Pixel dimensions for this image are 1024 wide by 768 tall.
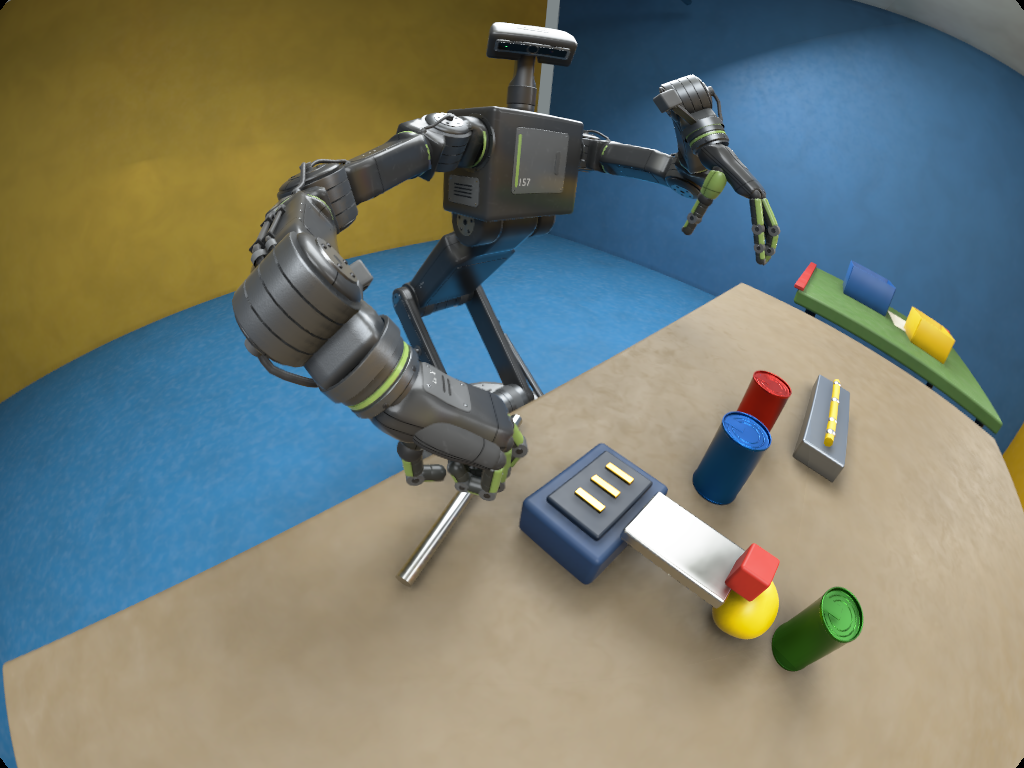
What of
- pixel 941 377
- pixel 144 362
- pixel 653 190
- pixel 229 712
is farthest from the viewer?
pixel 653 190

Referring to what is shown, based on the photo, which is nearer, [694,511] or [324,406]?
[694,511]

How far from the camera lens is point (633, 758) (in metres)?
0.171

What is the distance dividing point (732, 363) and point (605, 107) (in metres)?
4.020

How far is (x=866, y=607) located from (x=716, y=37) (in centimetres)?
418.9

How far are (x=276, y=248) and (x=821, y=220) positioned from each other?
145.89 inches

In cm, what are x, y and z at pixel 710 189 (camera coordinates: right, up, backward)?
(26.5, 26.0, -41.7)

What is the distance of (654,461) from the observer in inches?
16.95

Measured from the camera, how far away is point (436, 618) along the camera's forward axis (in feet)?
0.870

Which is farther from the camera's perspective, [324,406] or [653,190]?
[653,190]

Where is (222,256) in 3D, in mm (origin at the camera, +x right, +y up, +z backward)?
(-2468, 1087, -2477)

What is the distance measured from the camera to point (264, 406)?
1.573 m

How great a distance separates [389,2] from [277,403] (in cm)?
362.1

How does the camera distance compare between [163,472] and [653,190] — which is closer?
[163,472]

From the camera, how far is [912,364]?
3.290ft

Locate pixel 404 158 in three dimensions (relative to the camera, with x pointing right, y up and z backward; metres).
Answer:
(-0.161, 0.338, -0.489)

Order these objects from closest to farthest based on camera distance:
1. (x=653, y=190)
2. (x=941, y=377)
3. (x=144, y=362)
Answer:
(x=941, y=377), (x=144, y=362), (x=653, y=190)

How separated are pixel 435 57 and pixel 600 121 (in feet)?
6.193

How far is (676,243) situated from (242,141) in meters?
4.107

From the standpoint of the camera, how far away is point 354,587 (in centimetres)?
27.7

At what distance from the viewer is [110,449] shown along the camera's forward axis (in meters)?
1.148

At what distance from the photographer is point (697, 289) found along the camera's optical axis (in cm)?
344.0

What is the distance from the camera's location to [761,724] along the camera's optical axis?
0.175m
